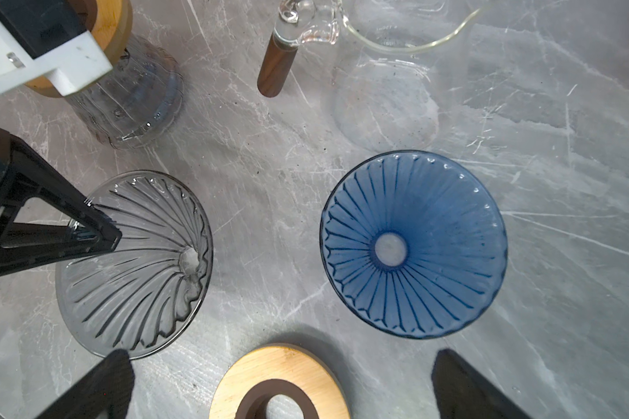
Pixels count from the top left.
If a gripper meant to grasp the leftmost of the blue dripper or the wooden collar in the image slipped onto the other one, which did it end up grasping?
The blue dripper.

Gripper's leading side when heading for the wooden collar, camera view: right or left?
Left.

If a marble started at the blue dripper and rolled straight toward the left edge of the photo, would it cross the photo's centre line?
Yes.

